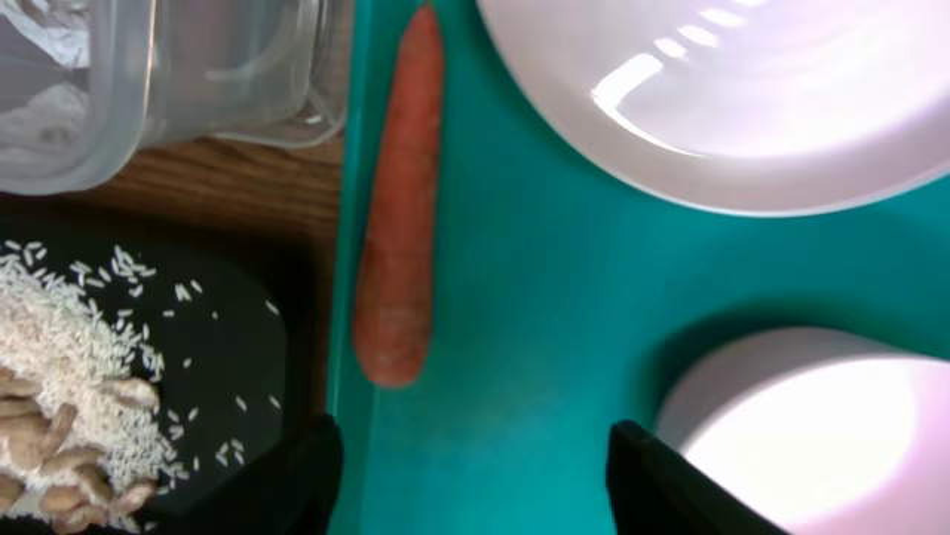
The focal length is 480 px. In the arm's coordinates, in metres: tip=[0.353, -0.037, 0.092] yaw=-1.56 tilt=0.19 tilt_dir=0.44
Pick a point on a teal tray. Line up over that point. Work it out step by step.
Teal tray: pixel (598, 281)
Where the gripper would land: (493, 288)
Error right in the picture ≈ 0.039 m
Error up in the picture ≈ 0.005 m
Picture right, in the arm's axes = (cos(yaw), sin(yaw)) = (cos(-1.56), sin(-1.56)) = (0.011, -1.000)
Picture up, in the arm's axes = (-sin(yaw), cos(yaw)) = (1.000, 0.011)
Move = error right × picture right + error up × picture up = 0.039 × (0.011, -1.000) + 0.005 × (1.000, 0.011) = (0.005, -0.039) m
Goal = tip + move = (0.353, -0.037) + (0.005, -0.039) = (0.358, -0.076) m
Distance to move = √(0.005² + (-0.039)²) = 0.039 m
Already lined up (within 0.02 m)? 0.039 ≥ 0.02, so no
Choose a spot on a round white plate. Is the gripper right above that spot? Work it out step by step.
Round white plate: pixel (757, 106)
Where the gripper would land: (493, 288)
Error right in the picture ≈ 0.085 m
Error up in the picture ≈ 0.068 m
Picture right, in the arm's axes = (cos(yaw), sin(yaw)) = (cos(-1.56), sin(-1.56)) = (0.011, -1.000)
Picture up, in the arm's axes = (-sin(yaw), cos(yaw)) = (1.000, 0.011)
Move = error right × picture right + error up × picture up = 0.085 × (0.011, -1.000) + 0.068 × (1.000, 0.011) = (0.069, -0.084) m
Goal = tip + move = (0.353, -0.037) + (0.069, -0.084) = (0.422, -0.121) m
Distance to move = √(0.069² + (-0.084)²) = 0.109 m
Lined up (within 0.02 m)? 0.109 ≥ 0.02, so no
